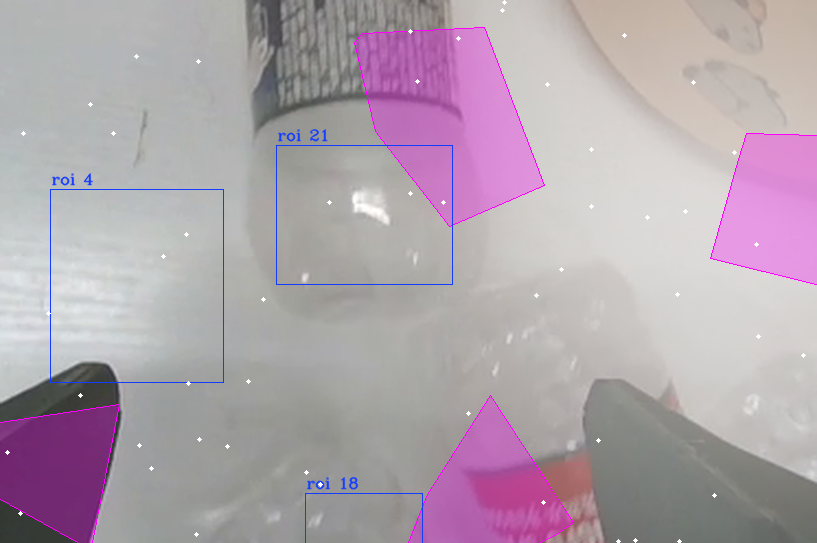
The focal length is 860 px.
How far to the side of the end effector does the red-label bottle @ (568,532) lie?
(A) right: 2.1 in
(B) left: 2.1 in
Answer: (A)
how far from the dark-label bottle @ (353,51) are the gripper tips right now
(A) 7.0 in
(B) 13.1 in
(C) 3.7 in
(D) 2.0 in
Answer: (C)
